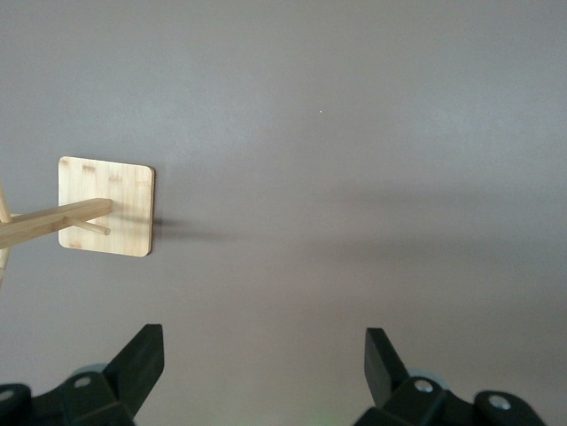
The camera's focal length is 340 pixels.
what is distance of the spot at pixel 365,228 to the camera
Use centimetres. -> 60.3 centimetres
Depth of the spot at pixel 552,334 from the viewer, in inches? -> 24.8 inches
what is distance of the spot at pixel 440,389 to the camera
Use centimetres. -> 10.2 centimetres
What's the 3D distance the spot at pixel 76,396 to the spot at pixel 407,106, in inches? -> 23.0 inches
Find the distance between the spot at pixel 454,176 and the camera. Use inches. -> 23.0 inches
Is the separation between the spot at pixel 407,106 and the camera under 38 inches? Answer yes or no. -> yes
